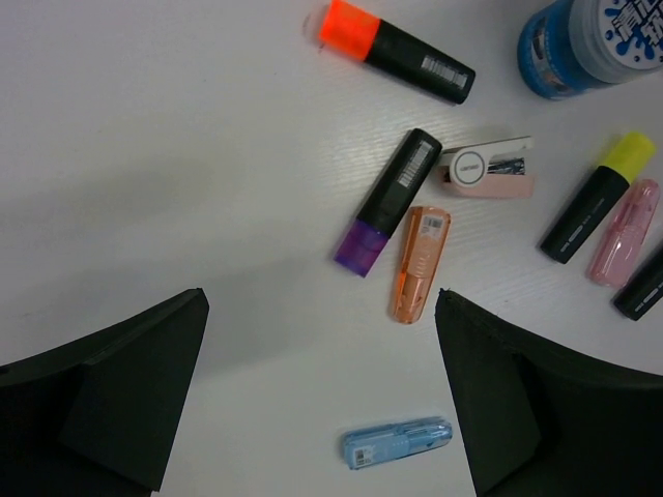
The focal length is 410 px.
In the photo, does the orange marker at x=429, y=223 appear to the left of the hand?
No.
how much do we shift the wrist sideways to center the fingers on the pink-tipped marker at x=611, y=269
217 mm to the right.
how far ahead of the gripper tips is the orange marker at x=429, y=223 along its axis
108 mm.
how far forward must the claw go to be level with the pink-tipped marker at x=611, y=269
100 mm.
